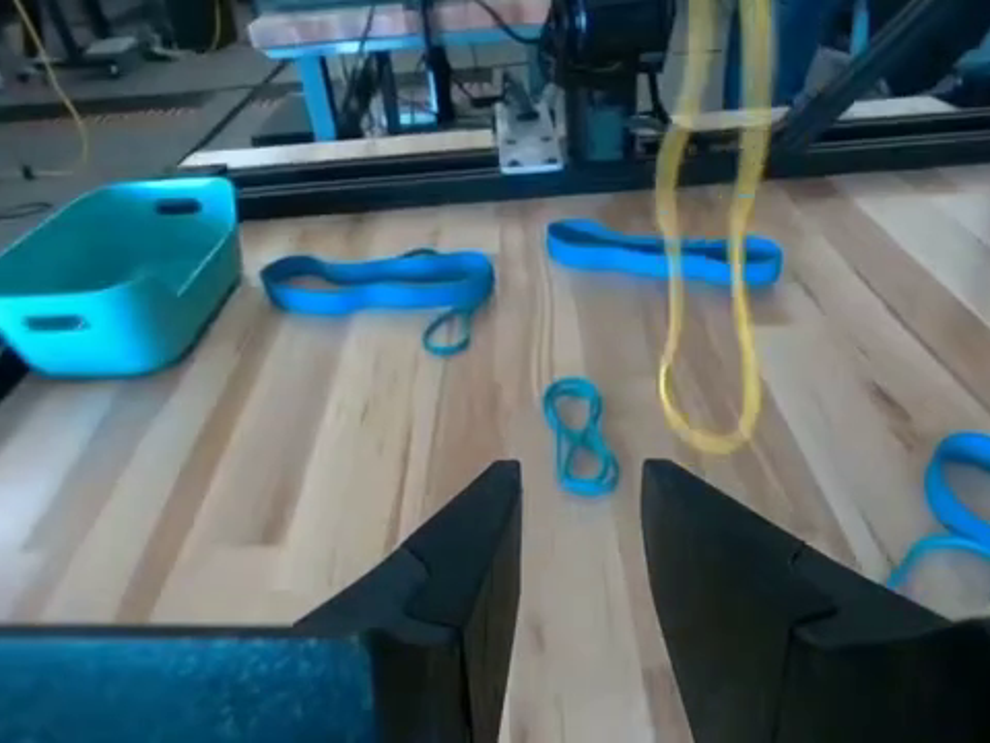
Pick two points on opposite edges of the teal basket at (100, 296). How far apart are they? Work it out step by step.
Real span ≈ 15.4 cm
Opposite edges: (20, 355), (233, 203)
Span in the image = √((233 − 20)² + (355 − 203)²) = 262 px
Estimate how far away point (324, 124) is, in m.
1.477
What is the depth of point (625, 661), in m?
0.222
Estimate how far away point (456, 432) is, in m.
0.319
